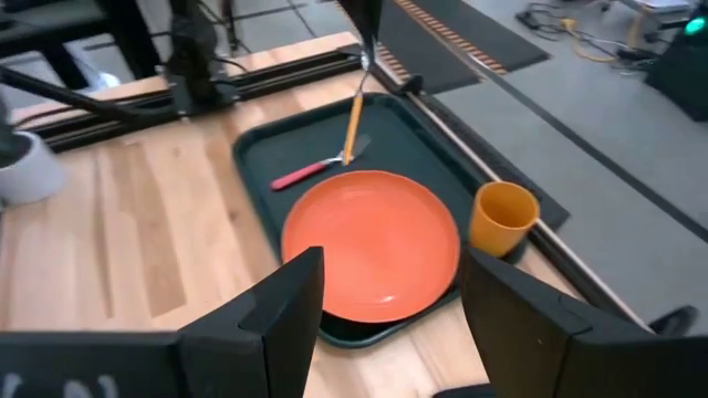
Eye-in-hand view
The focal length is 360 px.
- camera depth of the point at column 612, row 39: 2.8 m
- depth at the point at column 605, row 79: 2.5 m
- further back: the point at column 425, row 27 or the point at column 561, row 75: the point at column 425, row 27
